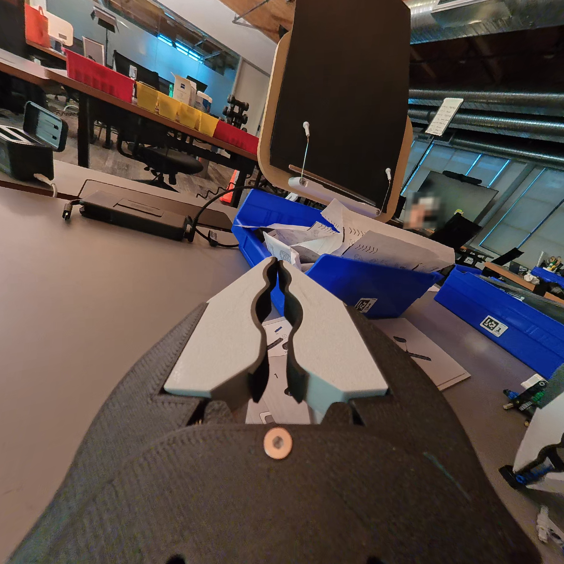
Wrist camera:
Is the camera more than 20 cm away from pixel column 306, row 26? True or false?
true
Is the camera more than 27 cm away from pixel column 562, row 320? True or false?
true
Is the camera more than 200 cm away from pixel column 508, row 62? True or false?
true
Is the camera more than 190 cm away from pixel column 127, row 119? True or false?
false
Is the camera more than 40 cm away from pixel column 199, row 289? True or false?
false
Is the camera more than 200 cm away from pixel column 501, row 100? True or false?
true
